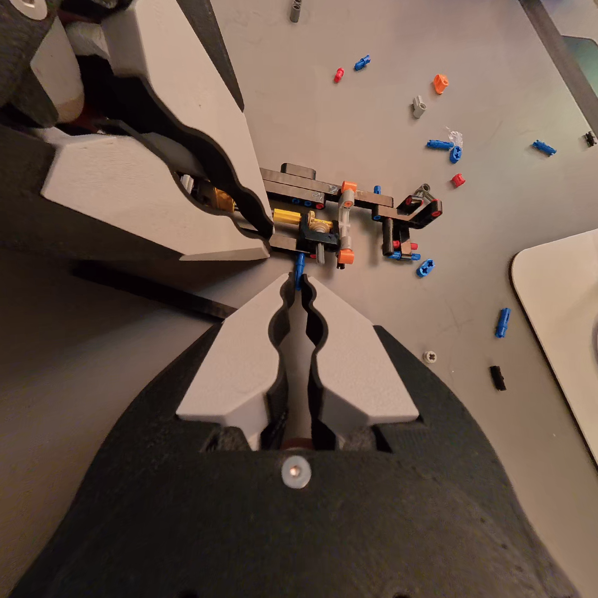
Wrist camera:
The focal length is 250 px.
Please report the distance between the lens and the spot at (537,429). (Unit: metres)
0.173 metres from the camera.
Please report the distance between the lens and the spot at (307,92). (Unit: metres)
0.195 metres from the camera.
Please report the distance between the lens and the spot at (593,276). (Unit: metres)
0.221 metres from the camera.
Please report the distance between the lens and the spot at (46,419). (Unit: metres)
0.112 metres from the camera.
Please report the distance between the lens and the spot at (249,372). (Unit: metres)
0.075 metres from the camera.
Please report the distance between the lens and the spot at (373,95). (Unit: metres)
0.212 metres from the camera.
